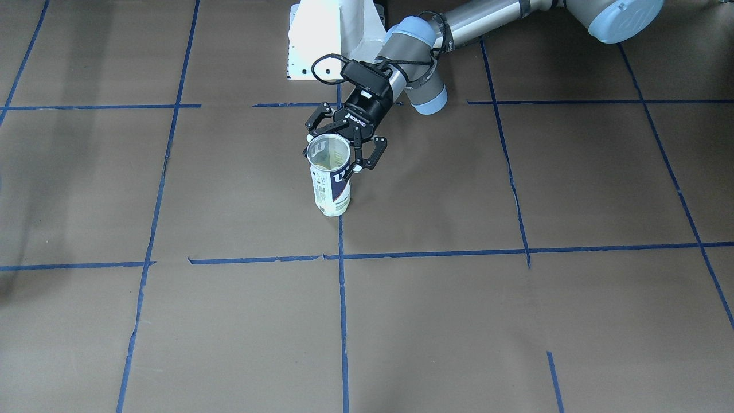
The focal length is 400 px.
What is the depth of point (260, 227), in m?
0.852
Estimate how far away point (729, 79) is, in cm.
108.9
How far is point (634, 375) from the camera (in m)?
0.759
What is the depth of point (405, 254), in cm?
84.1
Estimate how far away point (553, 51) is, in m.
1.108
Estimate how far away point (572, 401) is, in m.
0.738
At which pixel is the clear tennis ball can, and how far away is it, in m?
(328, 154), 0.764 m
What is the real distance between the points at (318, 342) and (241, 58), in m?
0.752
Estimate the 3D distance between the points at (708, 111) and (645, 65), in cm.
19.9
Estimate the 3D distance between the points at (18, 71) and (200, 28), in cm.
45.1
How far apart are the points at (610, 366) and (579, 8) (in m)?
0.703
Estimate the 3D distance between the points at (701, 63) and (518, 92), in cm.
56.8
